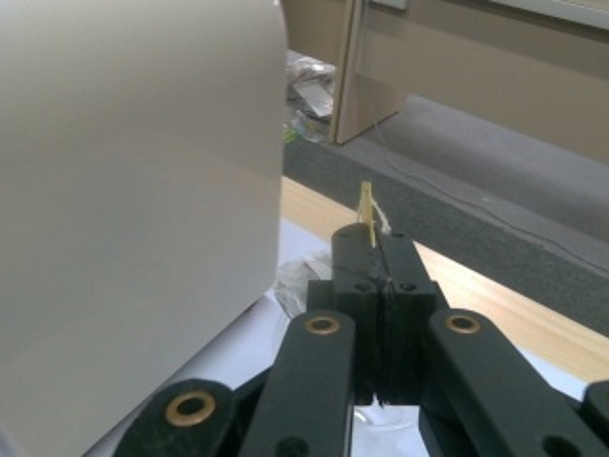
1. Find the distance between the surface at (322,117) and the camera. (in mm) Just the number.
1934
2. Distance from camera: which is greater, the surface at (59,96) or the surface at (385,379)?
surface at (59,96)
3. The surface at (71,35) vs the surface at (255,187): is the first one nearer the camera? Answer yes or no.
yes
